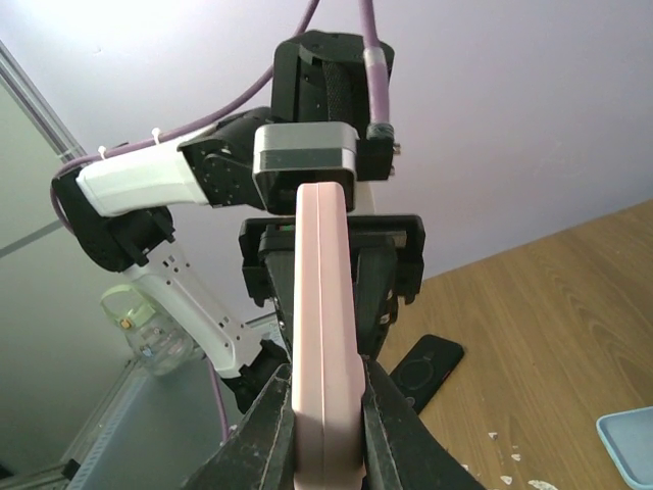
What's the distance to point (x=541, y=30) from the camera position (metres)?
0.613m
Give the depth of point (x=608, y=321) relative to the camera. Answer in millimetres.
518mm
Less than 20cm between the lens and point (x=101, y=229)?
no
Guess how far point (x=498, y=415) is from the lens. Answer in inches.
18.8in
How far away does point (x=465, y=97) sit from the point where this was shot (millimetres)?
667mm
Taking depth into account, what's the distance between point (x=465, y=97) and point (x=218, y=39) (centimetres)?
41.9cm
